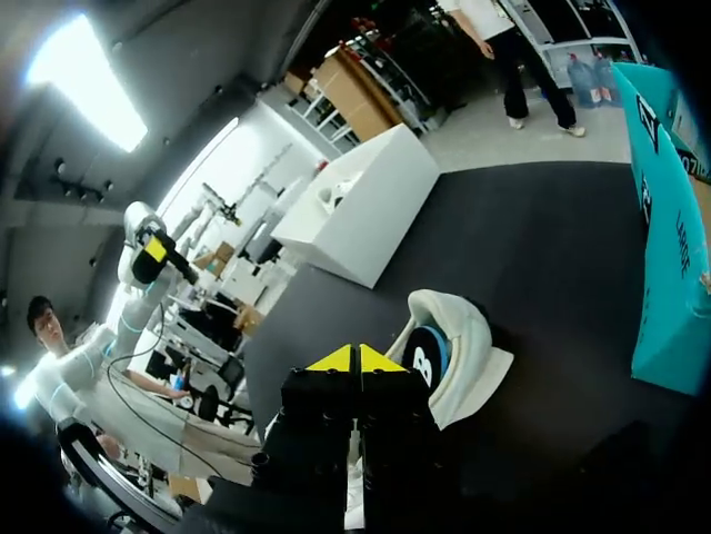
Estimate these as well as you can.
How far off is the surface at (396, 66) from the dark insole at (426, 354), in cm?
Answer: ~349.9 cm.
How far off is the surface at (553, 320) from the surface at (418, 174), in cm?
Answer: ~36.3 cm.
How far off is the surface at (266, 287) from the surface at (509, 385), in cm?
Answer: ~382.0 cm.
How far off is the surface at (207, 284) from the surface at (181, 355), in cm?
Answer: ~231.1 cm.
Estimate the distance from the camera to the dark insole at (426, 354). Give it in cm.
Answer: ~16.4 cm.
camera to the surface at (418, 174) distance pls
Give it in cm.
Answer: ~43.6 cm.
